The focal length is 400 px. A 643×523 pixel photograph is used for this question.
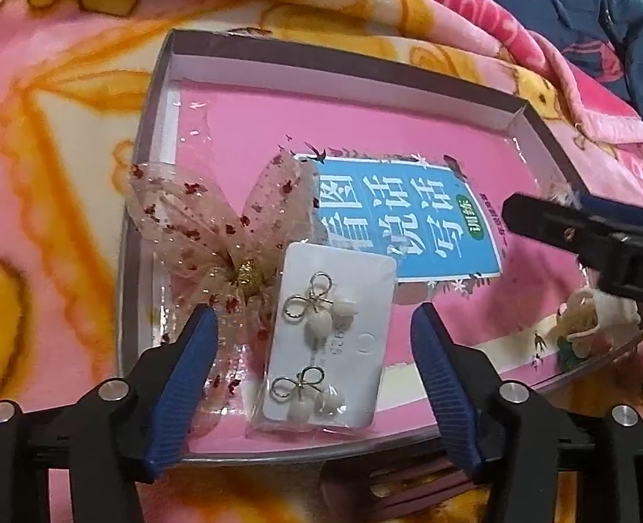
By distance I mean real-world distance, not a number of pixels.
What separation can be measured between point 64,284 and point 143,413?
108 millimetres

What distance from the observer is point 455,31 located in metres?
0.37

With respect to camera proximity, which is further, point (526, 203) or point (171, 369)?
point (526, 203)

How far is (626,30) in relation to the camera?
44.0cm

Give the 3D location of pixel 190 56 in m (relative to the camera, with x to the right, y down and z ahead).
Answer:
(-0.082, -0.126, 0.217)

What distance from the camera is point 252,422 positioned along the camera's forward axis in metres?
0.14

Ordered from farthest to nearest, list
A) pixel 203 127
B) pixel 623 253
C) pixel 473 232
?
pixel 473 232, pixel 203 127, pixel 623 253

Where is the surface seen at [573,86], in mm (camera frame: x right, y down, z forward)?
(323, -210, 402)

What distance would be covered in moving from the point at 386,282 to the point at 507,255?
0.451 feet

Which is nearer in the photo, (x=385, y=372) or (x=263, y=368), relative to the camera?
(x=263, y=368)

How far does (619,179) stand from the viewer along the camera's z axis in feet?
1.17

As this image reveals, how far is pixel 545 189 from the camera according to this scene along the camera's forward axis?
0.30 m

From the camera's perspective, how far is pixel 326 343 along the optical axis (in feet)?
0.45

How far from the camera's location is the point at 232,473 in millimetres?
135

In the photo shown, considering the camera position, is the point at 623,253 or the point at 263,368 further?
the point at 263,368

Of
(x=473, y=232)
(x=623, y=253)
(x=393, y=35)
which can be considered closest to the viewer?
(x=623, y=253)

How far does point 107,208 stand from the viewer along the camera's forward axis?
171 millimetres

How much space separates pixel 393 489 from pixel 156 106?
0.21 metres

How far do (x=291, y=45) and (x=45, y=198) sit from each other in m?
0.17

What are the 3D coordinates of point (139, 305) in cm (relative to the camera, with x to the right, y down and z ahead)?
(-6.3, 1.7, 13.0)

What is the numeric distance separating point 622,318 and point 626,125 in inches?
16.11

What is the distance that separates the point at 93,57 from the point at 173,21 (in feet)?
0.28

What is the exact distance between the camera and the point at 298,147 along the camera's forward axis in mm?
232
